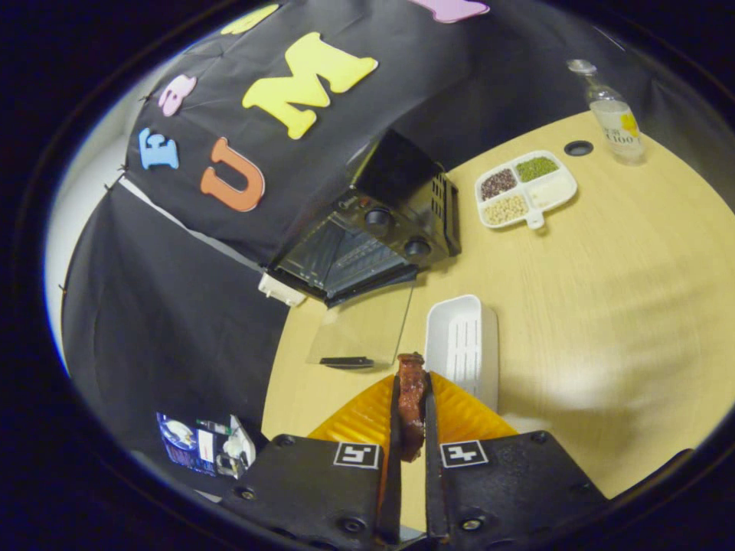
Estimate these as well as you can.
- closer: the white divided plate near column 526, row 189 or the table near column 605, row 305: the table
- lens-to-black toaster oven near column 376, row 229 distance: 0.303 m
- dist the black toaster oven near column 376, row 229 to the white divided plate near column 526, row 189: 0.239 m
